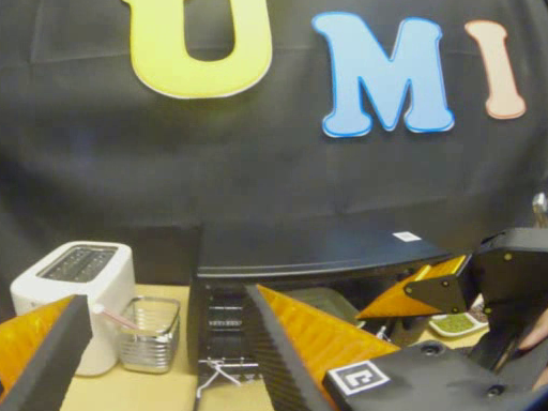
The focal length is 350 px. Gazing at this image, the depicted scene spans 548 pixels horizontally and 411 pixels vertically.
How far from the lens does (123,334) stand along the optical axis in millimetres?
425

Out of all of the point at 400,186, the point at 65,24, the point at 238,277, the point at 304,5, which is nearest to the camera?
the point at 238,277

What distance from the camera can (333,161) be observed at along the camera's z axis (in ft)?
2.447

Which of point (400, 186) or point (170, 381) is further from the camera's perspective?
point (400, 186)

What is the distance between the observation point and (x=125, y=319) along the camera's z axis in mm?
453

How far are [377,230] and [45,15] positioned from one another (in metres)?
0.873

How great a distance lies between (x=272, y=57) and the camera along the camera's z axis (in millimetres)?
672

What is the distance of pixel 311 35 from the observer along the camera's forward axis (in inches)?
26.82

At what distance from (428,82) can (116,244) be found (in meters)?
0.815

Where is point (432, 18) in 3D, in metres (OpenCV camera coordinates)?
(0.492, -0.515, 0.739)

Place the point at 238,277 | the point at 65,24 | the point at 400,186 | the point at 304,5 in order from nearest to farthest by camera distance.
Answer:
1. the point at 238,277
2. the point at 65,24
3. the point at 304,5
4. the point at 400,186

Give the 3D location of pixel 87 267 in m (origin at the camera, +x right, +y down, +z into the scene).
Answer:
(-0.257, 0.111, 0.433)

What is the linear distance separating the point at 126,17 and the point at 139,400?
0.825 meters

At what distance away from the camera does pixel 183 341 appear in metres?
0.520

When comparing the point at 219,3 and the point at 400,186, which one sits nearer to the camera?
the point at 219,3

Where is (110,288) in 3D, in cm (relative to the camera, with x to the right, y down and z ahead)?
(-20.4, 13.3, 40.6)

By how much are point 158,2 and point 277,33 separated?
0.922ft

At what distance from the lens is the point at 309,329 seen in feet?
0.407

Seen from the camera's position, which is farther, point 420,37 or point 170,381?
point 420,37

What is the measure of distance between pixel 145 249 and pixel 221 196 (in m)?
0.218

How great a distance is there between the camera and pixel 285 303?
14.7 cm

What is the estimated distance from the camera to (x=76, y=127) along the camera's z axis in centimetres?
60.7

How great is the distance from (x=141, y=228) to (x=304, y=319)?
0.640 meters
